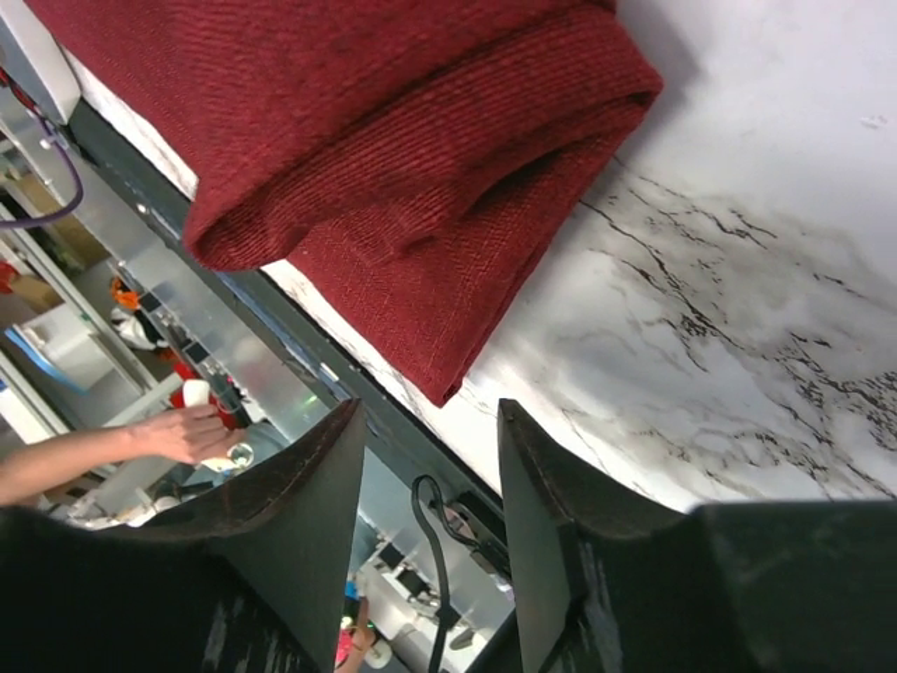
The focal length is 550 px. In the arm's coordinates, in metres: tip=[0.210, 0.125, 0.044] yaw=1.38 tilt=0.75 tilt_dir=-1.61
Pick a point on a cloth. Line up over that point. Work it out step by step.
Cloth: pixel (402, 147)
Where the gripper would land: (508, 335)
Offset right in the image: about 0.004 m
Offset up in the image: about 0.088 m
Image right, in the arm's axes = (cos(yaw), sin(yaw)) = (cos(1.38), sin(1.38)) = (0.190, 0.982)
Image up, in the arm's axes = (-sin(yaw), cos(yaw)) = (-0.982, 0.190)
Move = offset right * image right + offset up * image up = 0.004 * (0.190, 0.982) + 0.088 * (-0.982, 0.190) = (-0.086, 0.021) m
New position = tip + move = (0.210, 0.125) + (-0.086, 0.021) = (0.124, 0.146) m
Length of the move = sqrt((-0.086)^2 + 0.021^2) = 0.089 m
Lined up already (within 0.02 m)? 0.089 >= 0.02, so no
